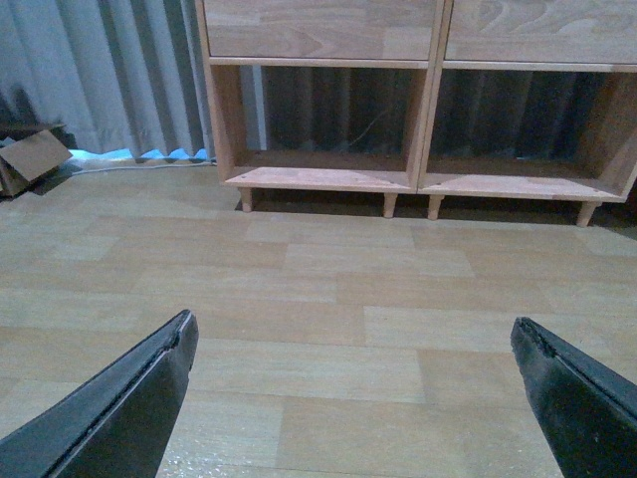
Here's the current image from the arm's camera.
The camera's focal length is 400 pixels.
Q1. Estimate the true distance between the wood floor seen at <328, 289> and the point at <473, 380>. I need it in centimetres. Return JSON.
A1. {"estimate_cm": 37.3}

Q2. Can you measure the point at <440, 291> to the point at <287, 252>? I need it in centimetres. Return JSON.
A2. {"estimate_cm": 41.1}

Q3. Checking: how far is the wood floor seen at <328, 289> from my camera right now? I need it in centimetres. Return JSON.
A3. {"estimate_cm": 95.4}

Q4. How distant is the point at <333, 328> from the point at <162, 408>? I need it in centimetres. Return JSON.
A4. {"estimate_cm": 77.5}

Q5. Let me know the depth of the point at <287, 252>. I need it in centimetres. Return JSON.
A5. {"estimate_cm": 108.7}

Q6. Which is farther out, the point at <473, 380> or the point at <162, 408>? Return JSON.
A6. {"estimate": "point at <473, 380>"}

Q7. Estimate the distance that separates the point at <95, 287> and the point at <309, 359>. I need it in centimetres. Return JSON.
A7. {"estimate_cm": 55.5}

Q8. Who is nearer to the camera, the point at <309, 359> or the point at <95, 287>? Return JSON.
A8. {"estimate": "point at <309, 359>"}

